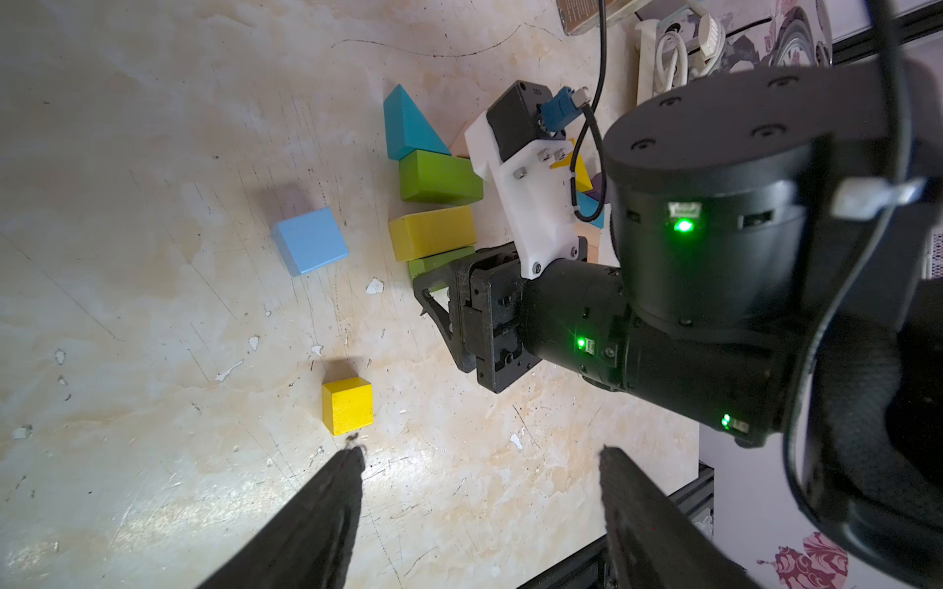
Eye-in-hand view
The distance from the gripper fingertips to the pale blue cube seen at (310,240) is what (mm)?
153 millimeters
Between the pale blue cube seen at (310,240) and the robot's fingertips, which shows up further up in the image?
the pale blue cube seen at (310,240)
